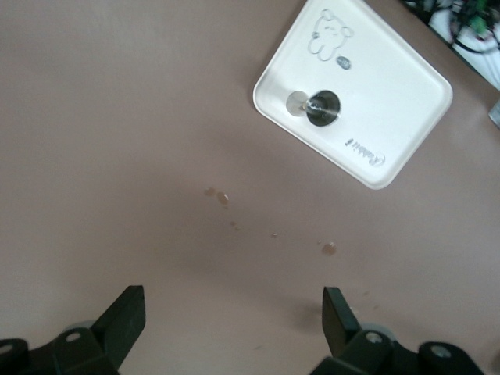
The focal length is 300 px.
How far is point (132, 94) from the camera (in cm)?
45.6
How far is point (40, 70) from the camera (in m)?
0.427
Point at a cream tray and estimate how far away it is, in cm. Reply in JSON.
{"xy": [391, 118], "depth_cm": 53.2}
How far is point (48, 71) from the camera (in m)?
0.429
